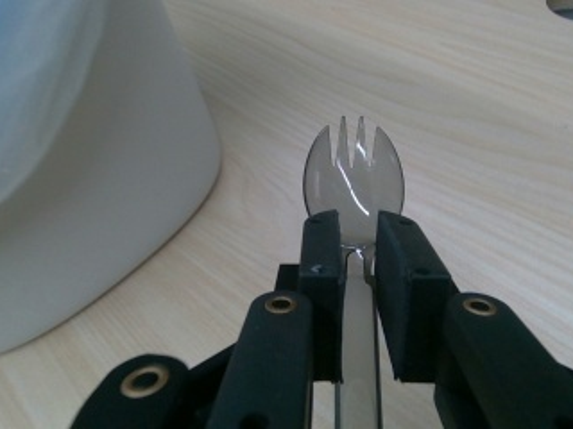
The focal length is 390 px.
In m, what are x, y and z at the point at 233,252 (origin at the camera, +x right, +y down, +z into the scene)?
(-0.026, 0.020, 0.203)

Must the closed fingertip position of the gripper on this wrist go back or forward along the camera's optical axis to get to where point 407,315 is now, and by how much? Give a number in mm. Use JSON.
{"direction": "back", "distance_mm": 39}

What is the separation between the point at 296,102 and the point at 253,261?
0.381 feet

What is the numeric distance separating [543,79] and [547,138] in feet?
0.164

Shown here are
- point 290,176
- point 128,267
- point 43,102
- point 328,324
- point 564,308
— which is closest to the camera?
point 328,324

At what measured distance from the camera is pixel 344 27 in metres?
0.292

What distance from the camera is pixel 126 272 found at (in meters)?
0.204

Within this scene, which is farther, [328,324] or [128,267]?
[128,267]

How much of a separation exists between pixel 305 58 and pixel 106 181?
6.84 inches

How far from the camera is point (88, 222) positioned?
173mm

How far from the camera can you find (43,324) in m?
0.190

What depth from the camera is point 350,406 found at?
7.5 cm

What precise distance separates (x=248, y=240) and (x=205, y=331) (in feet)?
0.163

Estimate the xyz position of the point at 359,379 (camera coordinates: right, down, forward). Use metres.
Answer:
(0.015, 0.033, 0.077)

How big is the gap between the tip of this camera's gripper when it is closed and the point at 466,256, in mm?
95

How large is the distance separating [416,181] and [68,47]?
0.533ft

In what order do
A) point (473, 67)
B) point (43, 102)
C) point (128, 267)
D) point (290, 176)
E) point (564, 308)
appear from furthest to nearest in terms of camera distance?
point (473, 67), point (290, 176), point (128, 267), point (564, 308), point (43, 102)

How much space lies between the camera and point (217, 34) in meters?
0.315

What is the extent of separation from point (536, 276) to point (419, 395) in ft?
0.249

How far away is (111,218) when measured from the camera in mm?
180

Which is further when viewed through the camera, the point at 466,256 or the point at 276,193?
the point at 276,193

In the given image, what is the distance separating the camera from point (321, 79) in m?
0.265

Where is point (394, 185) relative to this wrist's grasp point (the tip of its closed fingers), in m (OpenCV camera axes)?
(0.019, -0.016, 0.018)

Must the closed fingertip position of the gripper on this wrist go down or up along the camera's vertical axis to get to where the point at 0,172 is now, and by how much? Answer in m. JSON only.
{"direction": "up", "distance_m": 0.020}

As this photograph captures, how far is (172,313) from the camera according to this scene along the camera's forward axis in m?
0.191

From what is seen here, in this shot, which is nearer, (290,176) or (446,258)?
(446,258)

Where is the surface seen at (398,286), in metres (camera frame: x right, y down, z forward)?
(0.023, 0.015, 0.077)
